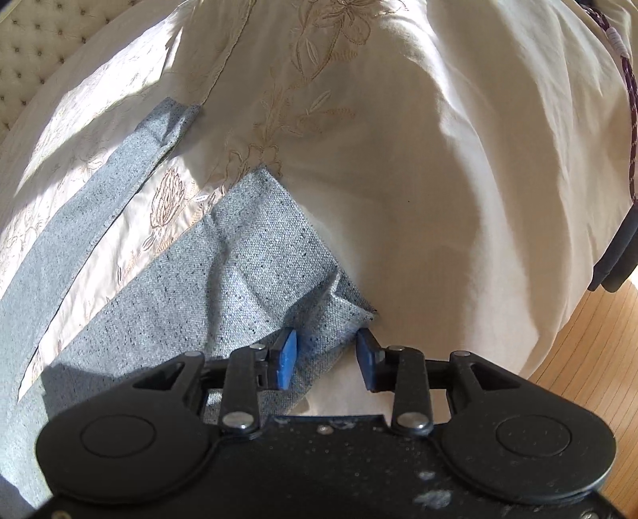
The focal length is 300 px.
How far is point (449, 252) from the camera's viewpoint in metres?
0.135

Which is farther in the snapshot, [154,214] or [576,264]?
[154,214]

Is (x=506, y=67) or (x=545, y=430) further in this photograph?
(x=506, y=67)

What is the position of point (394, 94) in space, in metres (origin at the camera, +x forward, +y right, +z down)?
(0.132, 0.034, -0.086)

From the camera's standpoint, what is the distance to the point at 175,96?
1.026 ft

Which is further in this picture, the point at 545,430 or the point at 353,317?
the point at 353,317

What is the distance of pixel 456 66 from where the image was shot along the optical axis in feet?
0.394

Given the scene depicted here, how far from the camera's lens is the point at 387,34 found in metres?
0.118

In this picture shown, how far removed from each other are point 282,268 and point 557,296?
0.567 ft

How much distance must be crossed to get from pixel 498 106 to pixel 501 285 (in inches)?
3.78

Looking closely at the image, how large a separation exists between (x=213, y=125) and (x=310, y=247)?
17.3cm

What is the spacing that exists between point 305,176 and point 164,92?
328 millimetres

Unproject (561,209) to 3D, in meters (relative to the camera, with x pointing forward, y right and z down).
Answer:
(0.127, 0.131, -0.031)

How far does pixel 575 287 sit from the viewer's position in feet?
0.575

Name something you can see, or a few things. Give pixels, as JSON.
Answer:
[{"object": "tufted headboard", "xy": [32, 48]}, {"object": "dark garment", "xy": [614, 255]}]

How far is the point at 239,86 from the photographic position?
22.2 cm

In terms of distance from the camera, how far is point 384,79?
0.431 feet

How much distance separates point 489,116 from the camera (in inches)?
4.94
